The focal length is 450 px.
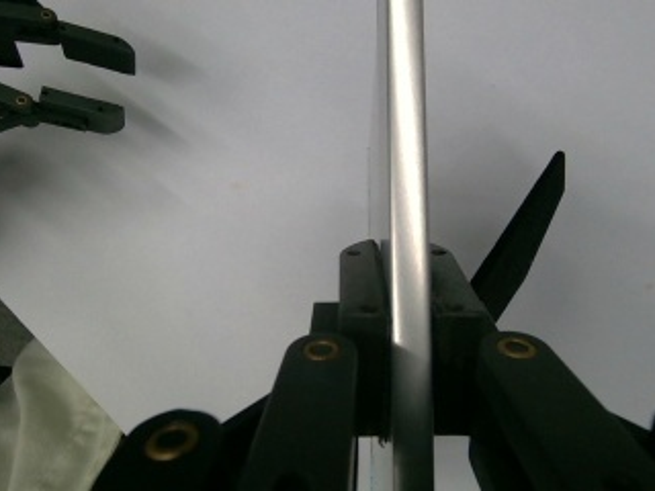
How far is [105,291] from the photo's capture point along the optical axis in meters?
0.31

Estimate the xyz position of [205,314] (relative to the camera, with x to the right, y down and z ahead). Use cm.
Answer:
(-7.6, 4.3, 28.6)

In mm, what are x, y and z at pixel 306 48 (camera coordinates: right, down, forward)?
(-14, -134, 304)

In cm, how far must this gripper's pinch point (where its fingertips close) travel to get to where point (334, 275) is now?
15.6

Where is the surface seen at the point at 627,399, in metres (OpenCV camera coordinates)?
(0.149, 0.077, 0.210)

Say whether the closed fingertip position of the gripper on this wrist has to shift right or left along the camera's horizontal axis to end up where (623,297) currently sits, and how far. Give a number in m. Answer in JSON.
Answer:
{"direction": "right", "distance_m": 0.137}

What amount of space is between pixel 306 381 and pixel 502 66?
0.26 m

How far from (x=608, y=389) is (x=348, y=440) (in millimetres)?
218

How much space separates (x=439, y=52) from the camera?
275 millimetres

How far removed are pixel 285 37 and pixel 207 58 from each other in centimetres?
6.0

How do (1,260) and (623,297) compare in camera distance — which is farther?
(1,260)

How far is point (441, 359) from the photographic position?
0.08 m

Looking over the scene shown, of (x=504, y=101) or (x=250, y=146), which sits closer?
(x=504, y=101)

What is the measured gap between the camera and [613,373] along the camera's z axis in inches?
8.43

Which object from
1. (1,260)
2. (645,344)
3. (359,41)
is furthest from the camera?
(1,260)

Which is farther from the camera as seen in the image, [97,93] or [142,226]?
[97,93]

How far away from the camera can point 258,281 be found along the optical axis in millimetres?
279

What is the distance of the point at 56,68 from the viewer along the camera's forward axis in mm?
362

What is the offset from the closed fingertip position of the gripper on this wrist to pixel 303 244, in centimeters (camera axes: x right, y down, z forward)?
(-3.0, -0.7, 16.4)

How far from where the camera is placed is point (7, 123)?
0.829 feet

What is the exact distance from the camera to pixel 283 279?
0.28 meters

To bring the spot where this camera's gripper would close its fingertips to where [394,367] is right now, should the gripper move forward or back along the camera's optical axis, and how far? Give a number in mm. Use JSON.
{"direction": "back", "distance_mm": 37}

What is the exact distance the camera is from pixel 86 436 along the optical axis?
335mm

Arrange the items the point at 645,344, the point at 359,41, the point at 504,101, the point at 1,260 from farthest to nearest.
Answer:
the point at 1,260
the point at 359,41
the point at 504,101
the point at 645,344

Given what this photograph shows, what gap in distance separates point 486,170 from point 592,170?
5.7 centimetres

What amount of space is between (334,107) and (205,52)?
0.368 ft

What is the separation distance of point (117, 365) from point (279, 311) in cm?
11.6
